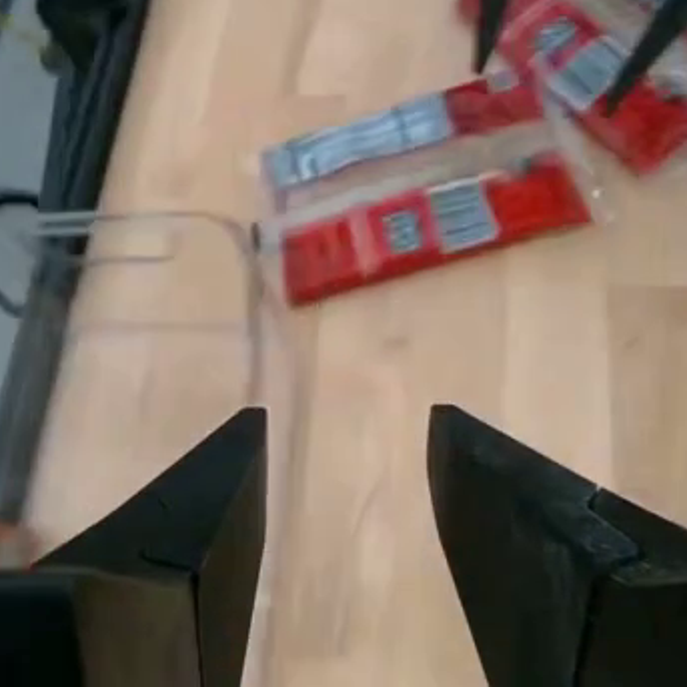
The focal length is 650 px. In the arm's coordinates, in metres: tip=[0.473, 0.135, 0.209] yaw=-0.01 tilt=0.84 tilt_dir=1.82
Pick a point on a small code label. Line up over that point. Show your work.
Small code label: pixel (461, 213)
Going straight down, the gripper lands at: (444, 572)
Offset right in the image ≈ 0.027 m
Offset up in the image ≈ 0.169 m
Image right, in the arm's axes = (cos(yaw), sin(yaw)) = (cos(-0.01), sin(-0.01)) = (1.000, -0.010)
Image up, in the arm's axes = (-sin(yaw), cos(yaw)) = (0.010, 1.000)
Move = offset right × image right + offset up × image up = 0.027 × (1.000, -0.010) + 0.169 × (0.010, 1.000) = (0.029, 0.169) m
New position = tip + move = (0.473, 0.135) + (0.029, 0.169) = (0.502, 0.304) m
Distance to move = √(0.029² + 0.169²) = 0.171 m
Lined up before moving (within 0.02 m)? 0.171 ≥ 0.02, so no
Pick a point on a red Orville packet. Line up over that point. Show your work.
Red Orville packet: pixel (555, 43)
Going straight down, the gripper lands at: (444, 572)
Offset right in the image ≈ 0.089 m
Offset up in the image ≈ 0.266 m
Image right, in the arm's axes = (cos(yaw), sin(yaw)) = (cos(-0.01), sin(-0.01)) = (1.000, -0.010)
Image up, in the arm's axes = (-sin(yaw), cos(yaw)) = (0.010, 1.000)
Move = offset right × image right + offset up × image up = 0.089 × (1.000, -0.010) + 0.266 × (0.010, 1.000) = (0.092, 0.265) m
New position = tip + move = (0.473, 0.135) + (0.092, 0.265) = (0.565, 0.400) m
Distance to move = √(0.092² + 0.265²) = 0.281 m
Lined up before moving (within 0.02 m)? 0.281 ≥ 0.02, so no
